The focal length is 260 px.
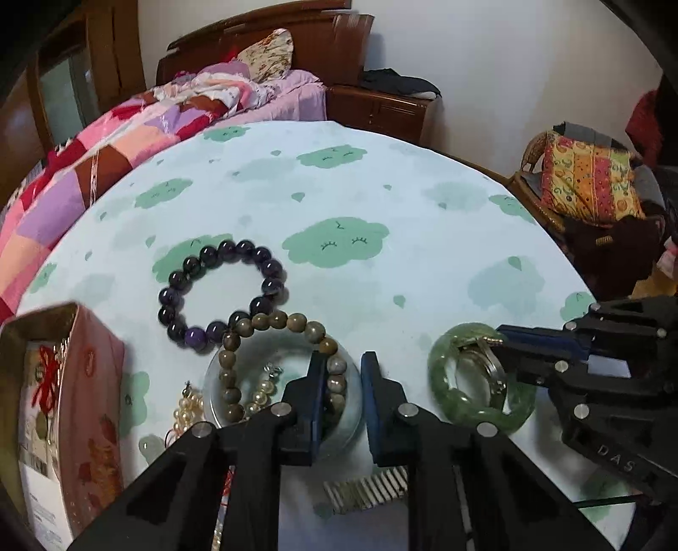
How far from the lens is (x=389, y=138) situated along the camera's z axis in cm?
27.0

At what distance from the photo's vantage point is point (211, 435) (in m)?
0.06

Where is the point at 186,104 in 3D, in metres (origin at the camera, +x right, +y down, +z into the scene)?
(-0.609, -0.739, 0.684)

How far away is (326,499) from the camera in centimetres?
8.8

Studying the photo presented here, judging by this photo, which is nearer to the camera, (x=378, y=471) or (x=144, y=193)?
(x=378, y=471)

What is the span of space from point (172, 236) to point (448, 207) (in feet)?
0.75

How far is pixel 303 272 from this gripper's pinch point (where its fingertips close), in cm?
6.0

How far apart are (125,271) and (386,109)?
1282 millimetres

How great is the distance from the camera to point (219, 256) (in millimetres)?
163

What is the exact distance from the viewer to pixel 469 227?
0.18 meters

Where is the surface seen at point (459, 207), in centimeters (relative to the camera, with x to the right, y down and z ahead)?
(10.0, -7.3, 19.8)

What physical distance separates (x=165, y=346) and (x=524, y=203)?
0.90 metres

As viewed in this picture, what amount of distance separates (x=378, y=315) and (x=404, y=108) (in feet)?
4.07

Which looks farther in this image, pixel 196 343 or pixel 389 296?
pixel 389 296

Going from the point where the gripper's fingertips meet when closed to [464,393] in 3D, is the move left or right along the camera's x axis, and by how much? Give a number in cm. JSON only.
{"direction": "right", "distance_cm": 5.6}

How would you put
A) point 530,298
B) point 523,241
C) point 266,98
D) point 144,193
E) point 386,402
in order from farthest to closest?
point 266,98, point 144,193, point 523,241, point 530,298, point 386,402

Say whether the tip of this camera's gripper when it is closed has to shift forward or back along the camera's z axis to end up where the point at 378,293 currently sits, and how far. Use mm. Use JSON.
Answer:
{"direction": "forward", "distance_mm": 21}

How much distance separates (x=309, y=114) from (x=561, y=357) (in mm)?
1333

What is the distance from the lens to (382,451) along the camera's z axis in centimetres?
6.5

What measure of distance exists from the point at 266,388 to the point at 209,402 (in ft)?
0.09

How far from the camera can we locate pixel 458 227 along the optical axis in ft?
0.60

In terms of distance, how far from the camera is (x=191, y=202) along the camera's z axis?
0.20 meters

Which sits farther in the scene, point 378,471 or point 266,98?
point 266,98

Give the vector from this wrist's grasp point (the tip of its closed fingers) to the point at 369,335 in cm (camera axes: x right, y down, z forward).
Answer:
(1.5, -1.2, 0.6)

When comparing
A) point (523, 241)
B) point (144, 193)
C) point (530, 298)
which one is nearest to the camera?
point (530, 298)

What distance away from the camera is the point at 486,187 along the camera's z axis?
0.709 feet

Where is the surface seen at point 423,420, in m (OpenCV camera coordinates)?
(0.026, 0.040, 0.071)
